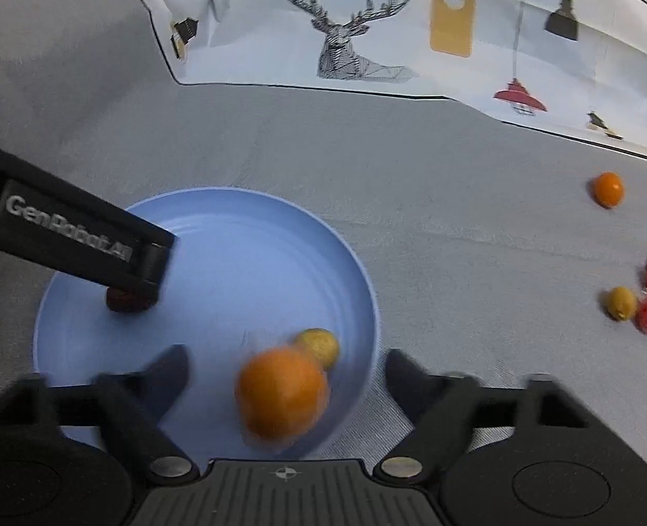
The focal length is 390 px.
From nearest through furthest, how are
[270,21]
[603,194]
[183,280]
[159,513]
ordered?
[159,513] < [183,280] < [603,194] < [270,21]

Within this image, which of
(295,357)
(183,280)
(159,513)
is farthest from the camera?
(183,280)

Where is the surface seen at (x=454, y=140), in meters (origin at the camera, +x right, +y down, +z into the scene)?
(0.137, -0.126, 0.376)

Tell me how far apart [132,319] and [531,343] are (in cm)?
25.8

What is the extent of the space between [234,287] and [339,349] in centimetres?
7.7

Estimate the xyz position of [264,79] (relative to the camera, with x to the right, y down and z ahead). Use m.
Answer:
(-0.068, -0.223, 0.436)

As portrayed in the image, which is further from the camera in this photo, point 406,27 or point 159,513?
point 406,27

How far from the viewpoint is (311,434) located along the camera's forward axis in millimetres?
177

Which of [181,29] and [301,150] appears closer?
[301,150]

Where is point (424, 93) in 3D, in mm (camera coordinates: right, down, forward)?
(124, -202, 429)

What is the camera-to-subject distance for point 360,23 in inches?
18.35

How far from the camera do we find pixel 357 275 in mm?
231

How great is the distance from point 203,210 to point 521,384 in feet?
0.80

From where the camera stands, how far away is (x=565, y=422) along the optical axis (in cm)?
7.4

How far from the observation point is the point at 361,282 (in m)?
0.23

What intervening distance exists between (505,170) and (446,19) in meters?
0.26

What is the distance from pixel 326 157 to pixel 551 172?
0.794 ft

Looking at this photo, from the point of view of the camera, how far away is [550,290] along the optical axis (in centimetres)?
26.3

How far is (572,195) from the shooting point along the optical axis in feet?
1.11

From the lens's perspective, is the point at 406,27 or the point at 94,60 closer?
the point at 94,60

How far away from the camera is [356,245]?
0.912 ft

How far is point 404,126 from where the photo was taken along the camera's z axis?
383mm

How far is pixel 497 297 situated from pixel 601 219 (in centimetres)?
18.5
